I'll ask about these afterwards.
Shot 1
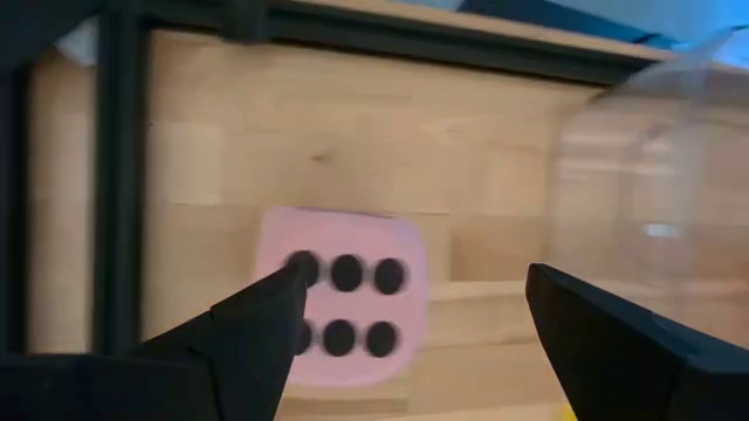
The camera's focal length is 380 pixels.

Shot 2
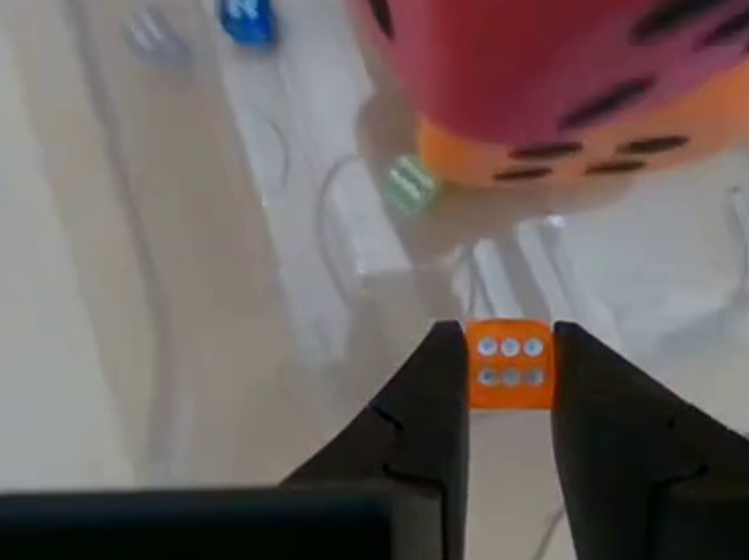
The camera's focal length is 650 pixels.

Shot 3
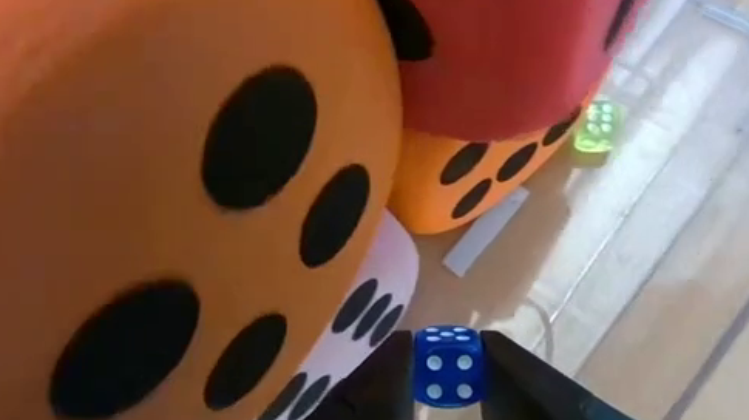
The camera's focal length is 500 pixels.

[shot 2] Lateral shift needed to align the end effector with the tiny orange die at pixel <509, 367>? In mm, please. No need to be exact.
left: 2 mm
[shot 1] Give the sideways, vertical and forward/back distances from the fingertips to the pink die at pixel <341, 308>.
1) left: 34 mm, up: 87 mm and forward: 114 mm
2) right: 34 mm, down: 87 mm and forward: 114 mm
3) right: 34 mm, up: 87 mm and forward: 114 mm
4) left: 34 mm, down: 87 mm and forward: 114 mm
4)
